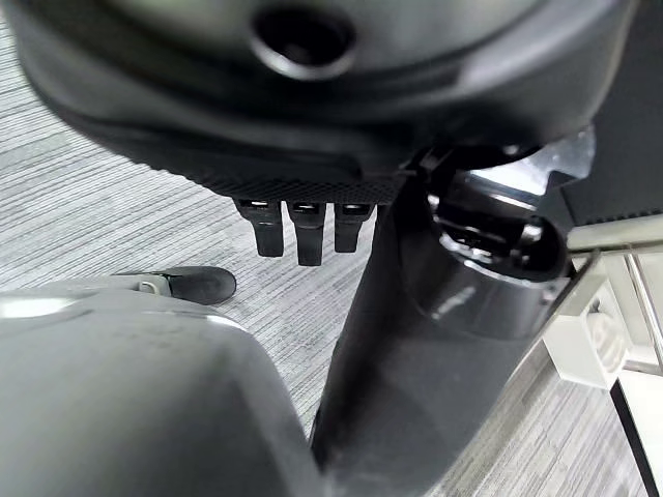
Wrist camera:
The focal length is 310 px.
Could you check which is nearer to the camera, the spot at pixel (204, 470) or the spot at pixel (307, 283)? The spot at pixel (204, 470)
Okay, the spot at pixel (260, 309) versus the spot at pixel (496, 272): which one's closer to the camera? The spot at pixel (496, 272)
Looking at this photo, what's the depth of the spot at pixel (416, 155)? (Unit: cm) 6.1cm
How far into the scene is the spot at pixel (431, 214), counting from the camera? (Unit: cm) 6.5cm
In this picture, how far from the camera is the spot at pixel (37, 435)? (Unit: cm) 8.9cm
